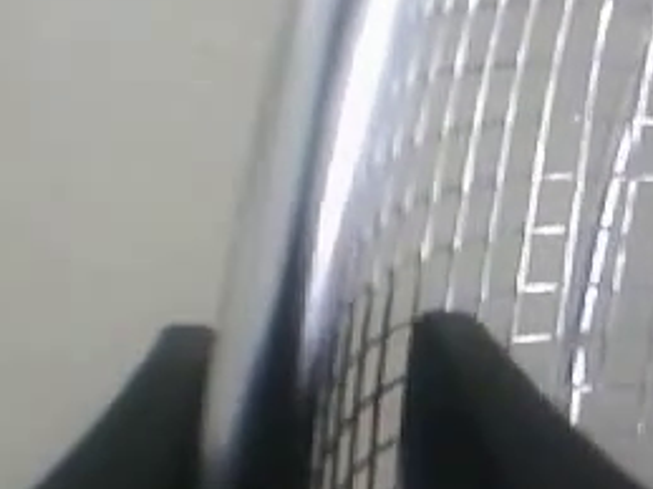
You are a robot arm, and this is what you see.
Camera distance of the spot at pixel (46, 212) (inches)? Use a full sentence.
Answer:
Seen from the camera, the spot at pixel (46, 212) lies at a depth of 7.5 in.
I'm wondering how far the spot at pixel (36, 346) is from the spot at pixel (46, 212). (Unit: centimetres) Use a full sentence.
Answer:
Going straight from the spot at pixel (46, 212) to the spot at pixel (36, 346) covers 2.1 cm.
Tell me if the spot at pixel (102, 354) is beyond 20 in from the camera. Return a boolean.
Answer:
False
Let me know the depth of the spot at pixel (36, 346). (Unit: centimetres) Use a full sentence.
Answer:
In this image, the depth of the spot at pixel (36, 346) is roughly 19.5 cm.
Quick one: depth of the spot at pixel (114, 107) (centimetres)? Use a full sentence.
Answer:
Measured from the camera, the spot at pixel (114, 107) is 18.6 cm away.
